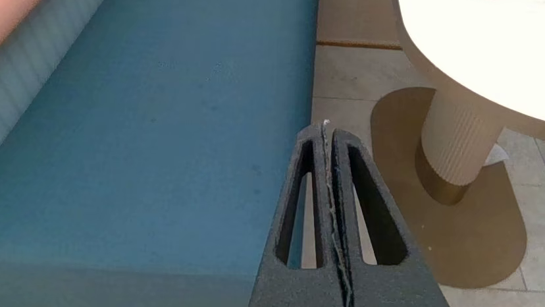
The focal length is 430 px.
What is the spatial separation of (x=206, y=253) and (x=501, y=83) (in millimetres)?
389

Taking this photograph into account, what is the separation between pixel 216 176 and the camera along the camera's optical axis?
0.638 meters

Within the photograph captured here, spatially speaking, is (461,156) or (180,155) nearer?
(180,155)

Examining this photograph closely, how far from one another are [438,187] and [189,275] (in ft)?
2.557

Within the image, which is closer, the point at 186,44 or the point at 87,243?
the point at 87,243

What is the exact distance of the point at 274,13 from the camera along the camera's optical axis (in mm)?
934

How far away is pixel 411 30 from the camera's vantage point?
417 mm

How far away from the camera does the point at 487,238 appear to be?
41.28 inches

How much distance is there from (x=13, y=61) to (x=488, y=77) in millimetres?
750

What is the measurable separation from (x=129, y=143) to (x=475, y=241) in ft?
2.766

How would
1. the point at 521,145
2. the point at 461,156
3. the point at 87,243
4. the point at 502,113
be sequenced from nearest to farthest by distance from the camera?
1. the point at 502,113
2. the point at 87,243
3. the point at 461,156
4. the point at 521,145

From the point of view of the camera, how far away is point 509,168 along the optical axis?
118.7cm

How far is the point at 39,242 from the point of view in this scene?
1.874 feet

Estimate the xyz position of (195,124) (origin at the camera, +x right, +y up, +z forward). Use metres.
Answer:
(-0.128, 0.049, 0.716)

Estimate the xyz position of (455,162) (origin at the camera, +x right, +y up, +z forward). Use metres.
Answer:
(0.432, -0.021, 0.995)

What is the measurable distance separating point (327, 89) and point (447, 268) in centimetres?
67.5

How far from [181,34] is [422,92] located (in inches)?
33.34

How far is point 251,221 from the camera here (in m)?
0.586

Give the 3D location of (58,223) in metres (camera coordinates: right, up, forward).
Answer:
(-0.292, -0.095, 0.592)

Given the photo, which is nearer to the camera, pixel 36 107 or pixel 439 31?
pixel 439 31

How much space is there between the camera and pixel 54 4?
85.7 centimetres

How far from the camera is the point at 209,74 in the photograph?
805 millimetres

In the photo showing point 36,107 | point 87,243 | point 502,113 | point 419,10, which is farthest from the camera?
point 36,107
